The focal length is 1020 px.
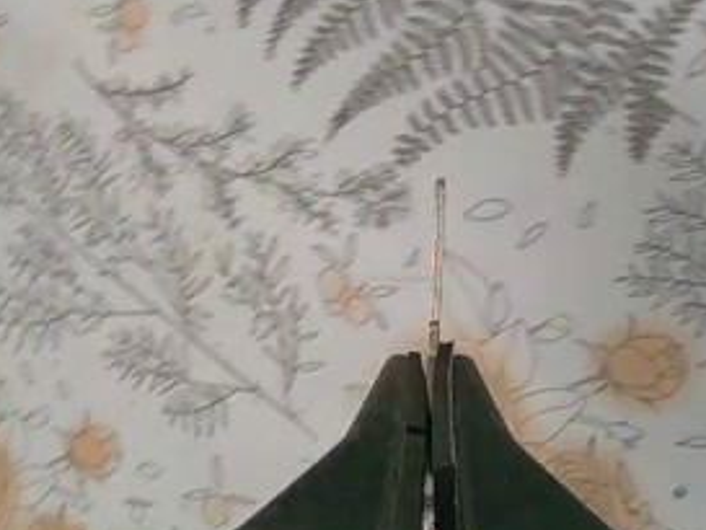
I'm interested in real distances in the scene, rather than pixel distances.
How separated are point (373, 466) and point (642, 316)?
159 mm

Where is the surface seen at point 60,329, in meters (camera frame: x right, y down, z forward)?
(-0.091, 0.020, 0.327)

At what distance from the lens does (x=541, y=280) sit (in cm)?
25.4

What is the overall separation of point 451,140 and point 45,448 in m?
0.166

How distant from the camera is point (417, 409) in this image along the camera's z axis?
11.8 cm

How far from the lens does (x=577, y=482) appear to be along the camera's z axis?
25.1 centimetres

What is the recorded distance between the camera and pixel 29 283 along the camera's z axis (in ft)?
1.089

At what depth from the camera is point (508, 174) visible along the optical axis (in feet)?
0.846

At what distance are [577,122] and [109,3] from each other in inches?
5.98

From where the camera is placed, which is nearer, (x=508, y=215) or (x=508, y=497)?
(x=508, y=497)

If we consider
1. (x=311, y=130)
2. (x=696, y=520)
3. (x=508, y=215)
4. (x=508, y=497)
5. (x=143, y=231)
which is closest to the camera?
(x=508, y=497)

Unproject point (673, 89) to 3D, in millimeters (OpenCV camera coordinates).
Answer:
(77, -42, 238)

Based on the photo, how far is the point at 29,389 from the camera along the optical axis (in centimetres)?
33.3

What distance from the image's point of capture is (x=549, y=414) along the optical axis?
254 mm

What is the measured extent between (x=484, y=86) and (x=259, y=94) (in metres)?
0.068

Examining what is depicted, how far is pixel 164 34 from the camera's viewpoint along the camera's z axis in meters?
0.306

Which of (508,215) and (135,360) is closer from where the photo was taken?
(508,215)
